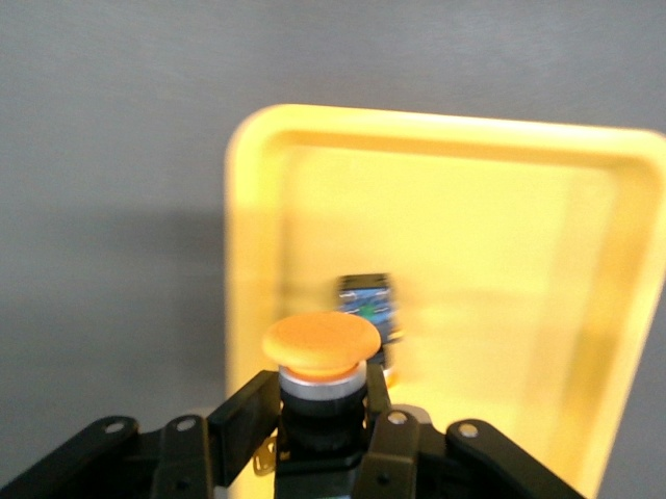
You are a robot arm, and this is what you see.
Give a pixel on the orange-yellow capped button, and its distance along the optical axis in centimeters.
(x=319, y=345), 13 cm
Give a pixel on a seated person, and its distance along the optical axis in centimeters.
I don't see the seated person anywhere in the frame.
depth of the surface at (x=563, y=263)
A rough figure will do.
About 27 cm from the camera.
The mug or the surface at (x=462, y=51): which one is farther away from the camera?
I can't spot any mug.
